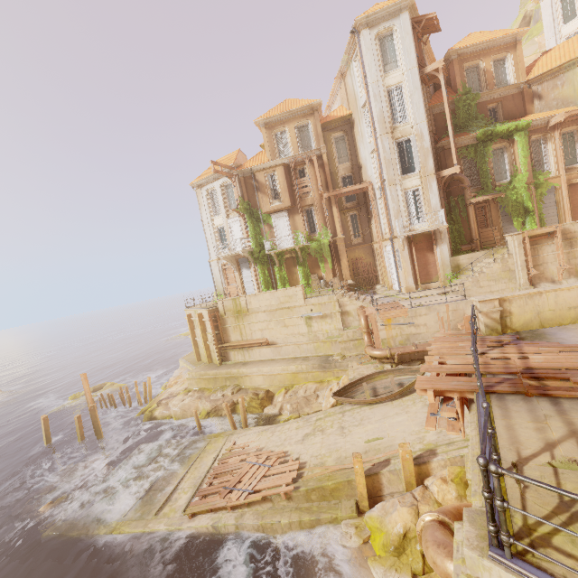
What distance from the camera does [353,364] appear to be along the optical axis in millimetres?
19547

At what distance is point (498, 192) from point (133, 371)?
51.3m

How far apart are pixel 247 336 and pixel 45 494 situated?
1598 cm

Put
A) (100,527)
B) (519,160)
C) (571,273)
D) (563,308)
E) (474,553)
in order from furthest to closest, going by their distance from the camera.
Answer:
(519,160) > (571,273) > (100,527) > (563,308) > (474,553)

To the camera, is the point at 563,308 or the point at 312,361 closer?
the point at 563,308

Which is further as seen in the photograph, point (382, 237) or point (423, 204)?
point (382, 237)

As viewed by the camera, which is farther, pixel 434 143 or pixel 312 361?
pixel 434 143

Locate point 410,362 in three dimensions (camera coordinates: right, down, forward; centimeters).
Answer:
(741, 449, 1762)

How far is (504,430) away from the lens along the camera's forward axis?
468 centimetres

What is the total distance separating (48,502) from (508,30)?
46.8 metres

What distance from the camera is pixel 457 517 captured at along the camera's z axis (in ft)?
16.9

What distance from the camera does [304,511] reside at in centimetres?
1141

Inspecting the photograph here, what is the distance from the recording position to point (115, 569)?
1194 cm

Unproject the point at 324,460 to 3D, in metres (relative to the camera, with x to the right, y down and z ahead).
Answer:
(1.62, 7.77, 13.12)

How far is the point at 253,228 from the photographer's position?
2848 cm

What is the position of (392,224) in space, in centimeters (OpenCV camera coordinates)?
(826, -516, 2308)

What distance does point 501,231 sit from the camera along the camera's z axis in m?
23.5

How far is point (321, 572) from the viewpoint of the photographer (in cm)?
977

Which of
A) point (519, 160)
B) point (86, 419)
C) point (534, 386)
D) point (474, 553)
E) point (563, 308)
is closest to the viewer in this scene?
point (474, 553)

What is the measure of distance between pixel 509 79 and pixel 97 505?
139 feet

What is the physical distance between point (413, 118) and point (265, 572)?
27.4m

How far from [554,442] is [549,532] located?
1.69 metres

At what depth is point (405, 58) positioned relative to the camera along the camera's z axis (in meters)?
21.1
